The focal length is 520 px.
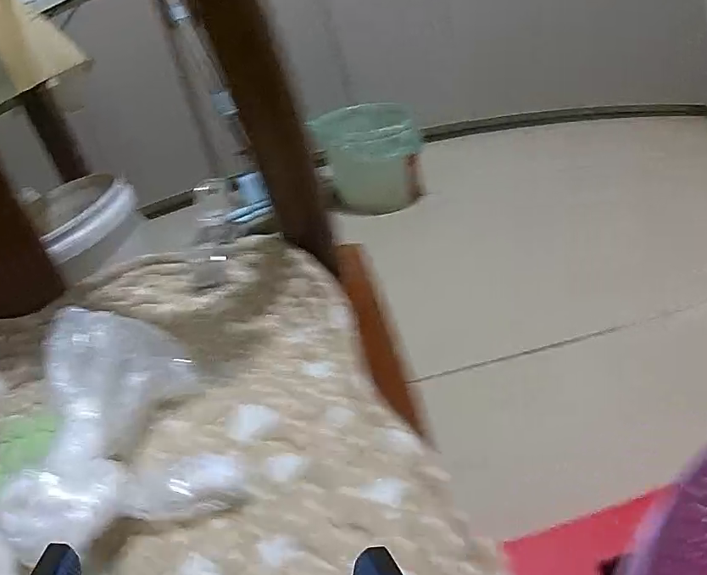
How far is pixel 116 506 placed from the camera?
15.0 centimetres

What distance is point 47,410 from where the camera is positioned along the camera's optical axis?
0.769 ft

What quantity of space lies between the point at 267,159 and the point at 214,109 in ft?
4.161

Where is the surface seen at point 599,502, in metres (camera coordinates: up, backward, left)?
(-0.248, -0.591, -0.339)

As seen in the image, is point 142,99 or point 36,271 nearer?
point 36,271

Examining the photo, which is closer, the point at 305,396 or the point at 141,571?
the point at 141,571

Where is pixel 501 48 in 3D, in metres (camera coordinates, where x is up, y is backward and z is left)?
(0.759, -1.478, -0.497)

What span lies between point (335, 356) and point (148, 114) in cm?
135.9

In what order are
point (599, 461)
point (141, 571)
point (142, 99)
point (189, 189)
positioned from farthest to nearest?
point (189, 189)
point (142, 99)
point (599, 461)
point (141, 571)

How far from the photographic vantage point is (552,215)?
45.59 inches

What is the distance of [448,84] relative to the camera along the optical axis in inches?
59.50

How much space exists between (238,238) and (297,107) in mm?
97

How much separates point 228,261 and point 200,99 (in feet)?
4.010

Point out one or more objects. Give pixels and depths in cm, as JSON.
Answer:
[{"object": "plastic bag", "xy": [90, 427], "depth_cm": 16.9}, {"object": "red stool", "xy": [573, 571], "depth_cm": 36.8}, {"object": "green bin", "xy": [370, 155], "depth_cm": 116.5}]

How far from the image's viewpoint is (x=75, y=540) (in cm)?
13.5

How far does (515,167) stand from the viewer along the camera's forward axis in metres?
1.379

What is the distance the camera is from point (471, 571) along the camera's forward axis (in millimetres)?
129

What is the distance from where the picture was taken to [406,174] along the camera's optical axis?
4.002 feet
